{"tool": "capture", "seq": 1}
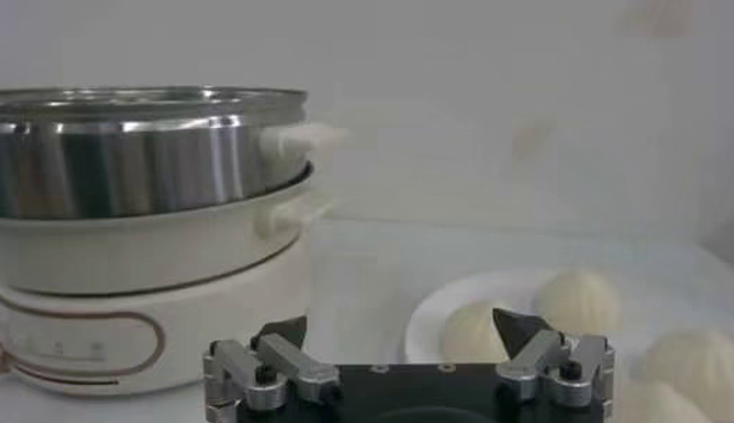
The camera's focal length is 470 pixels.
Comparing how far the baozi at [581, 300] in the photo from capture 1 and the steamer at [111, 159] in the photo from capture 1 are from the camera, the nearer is the steamer.
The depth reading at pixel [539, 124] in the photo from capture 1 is 0.678m.
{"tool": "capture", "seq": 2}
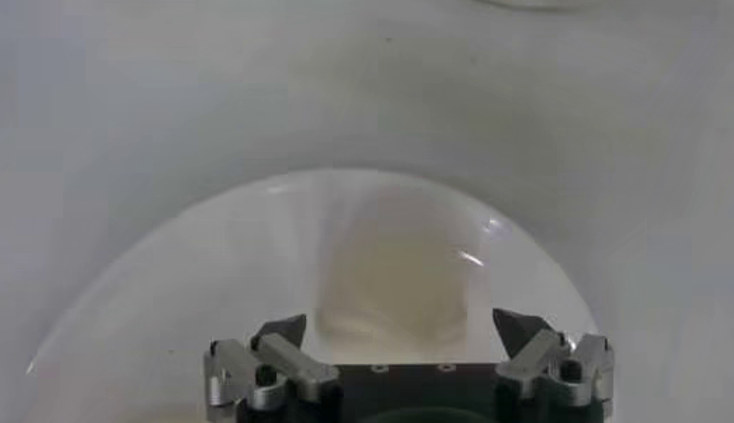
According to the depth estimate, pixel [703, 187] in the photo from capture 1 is 0.655m from the camera.
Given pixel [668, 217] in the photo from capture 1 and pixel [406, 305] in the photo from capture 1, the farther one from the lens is pixel [668, 217] in the photo from capture 1.
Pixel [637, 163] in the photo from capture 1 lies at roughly 0.665m from the camera.
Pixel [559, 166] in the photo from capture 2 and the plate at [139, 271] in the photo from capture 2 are 0.245m apart.
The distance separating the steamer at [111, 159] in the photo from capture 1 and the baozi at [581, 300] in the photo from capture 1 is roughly 0.435m.
